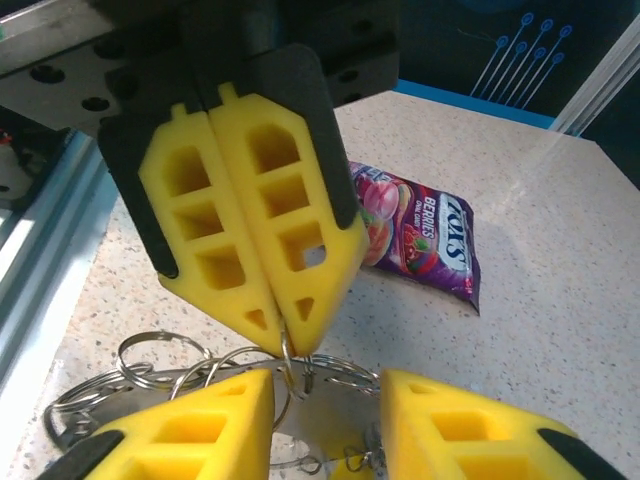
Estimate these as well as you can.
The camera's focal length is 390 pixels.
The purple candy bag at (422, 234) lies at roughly 34.3 centimeters from the camera.
